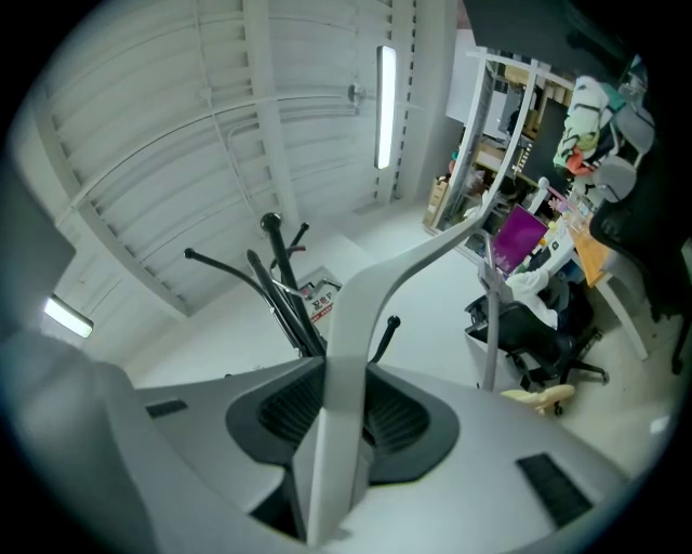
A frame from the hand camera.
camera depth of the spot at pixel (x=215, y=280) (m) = 1.53
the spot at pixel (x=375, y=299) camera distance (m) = 0.12
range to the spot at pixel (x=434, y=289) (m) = 1.27
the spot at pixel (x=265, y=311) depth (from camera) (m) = 1.32
